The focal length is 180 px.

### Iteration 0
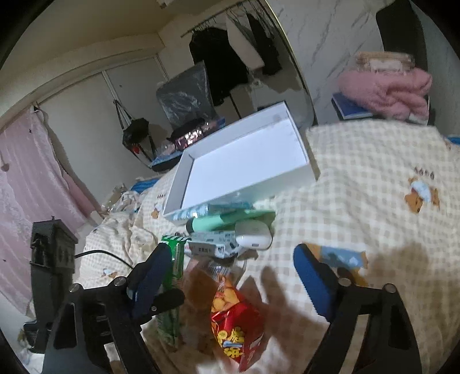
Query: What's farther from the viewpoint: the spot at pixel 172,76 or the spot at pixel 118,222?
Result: The spot at pixel 172,76.

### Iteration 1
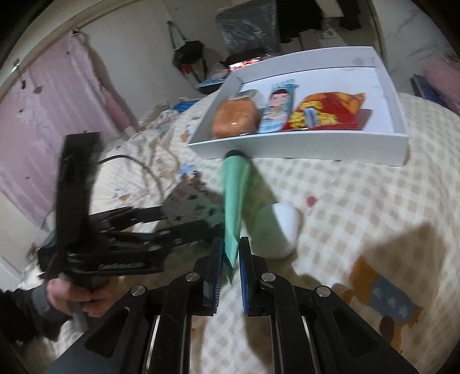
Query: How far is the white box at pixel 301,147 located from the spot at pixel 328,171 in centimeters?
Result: 3.5cm.
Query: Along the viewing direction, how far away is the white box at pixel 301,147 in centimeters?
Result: 15.6cm.
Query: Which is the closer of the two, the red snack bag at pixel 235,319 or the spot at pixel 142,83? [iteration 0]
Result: The red snack bag at pixel 235,319.
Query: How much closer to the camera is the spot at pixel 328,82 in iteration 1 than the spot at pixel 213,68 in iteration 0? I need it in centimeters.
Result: 98.8cm.
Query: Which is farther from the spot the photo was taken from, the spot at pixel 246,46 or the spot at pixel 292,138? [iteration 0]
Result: The spot at pixel 246,46.
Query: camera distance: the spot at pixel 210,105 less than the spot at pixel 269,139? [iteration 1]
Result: No.
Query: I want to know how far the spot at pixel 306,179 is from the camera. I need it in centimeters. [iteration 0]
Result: 20.4cm.
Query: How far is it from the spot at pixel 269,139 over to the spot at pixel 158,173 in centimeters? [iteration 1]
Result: 32.0cm.
